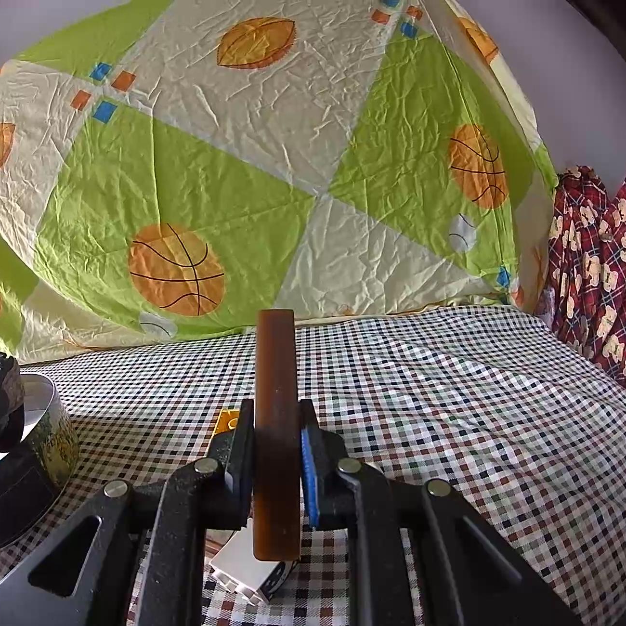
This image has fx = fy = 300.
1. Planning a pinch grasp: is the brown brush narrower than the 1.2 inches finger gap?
Yep.
